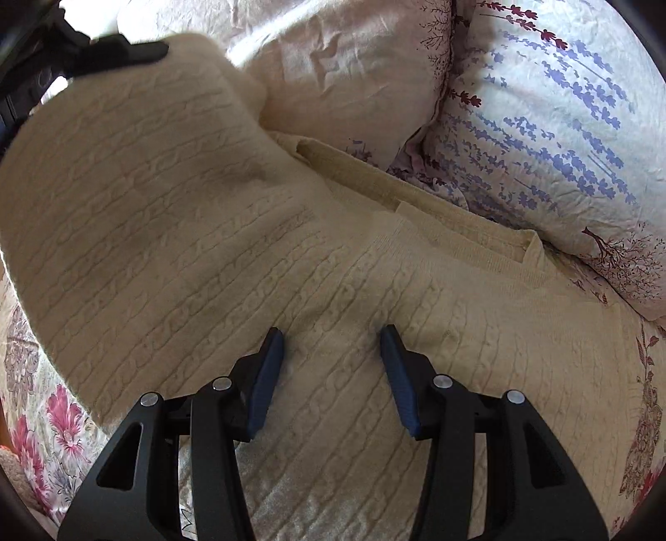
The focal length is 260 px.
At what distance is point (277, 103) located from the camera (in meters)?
0.154

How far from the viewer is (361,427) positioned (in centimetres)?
8.3

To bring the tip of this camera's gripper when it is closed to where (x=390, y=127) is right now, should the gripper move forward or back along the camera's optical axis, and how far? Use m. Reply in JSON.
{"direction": "forward", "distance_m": 0.027}

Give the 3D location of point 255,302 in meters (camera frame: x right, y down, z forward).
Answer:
(-0.035, 0.014, 0.111)

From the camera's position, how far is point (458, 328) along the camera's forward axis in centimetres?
11.4

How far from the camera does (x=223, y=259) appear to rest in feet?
0.370

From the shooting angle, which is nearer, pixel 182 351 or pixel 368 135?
pixel 182 351

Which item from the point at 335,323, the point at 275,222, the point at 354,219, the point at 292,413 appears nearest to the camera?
the point at 292,413

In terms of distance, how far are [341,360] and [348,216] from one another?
0.290ft

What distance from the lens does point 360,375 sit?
3.83 inches

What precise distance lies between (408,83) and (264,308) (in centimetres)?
16.4

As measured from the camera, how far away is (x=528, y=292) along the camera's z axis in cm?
13.6

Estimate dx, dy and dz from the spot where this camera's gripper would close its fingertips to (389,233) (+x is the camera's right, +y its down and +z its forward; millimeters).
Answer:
(33, -58, 18)

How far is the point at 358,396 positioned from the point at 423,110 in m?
0.184

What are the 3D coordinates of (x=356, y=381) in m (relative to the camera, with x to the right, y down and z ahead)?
(0.010, 0.044, 0.095)

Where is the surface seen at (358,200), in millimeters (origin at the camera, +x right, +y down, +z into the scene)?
(17, -48, 170)

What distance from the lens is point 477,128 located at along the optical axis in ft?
0.468

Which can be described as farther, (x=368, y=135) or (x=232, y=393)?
(x=368, y=135)

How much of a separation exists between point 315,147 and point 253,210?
0.230 feet

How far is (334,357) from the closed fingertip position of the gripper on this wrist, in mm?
27

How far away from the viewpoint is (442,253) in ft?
0.496

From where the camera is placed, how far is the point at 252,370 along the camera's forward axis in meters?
0.080

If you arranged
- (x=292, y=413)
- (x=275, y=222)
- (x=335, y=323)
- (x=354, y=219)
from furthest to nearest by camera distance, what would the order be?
(x=354, y=219) → (x=275, y=222) → (x=335, y=323) → (x=292, y=413)

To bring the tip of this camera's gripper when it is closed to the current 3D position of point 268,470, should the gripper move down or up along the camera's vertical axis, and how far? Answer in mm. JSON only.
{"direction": "down", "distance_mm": 36}

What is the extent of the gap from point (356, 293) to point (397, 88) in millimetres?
135

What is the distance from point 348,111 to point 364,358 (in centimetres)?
15.0

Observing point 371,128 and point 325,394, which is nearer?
point 325,394
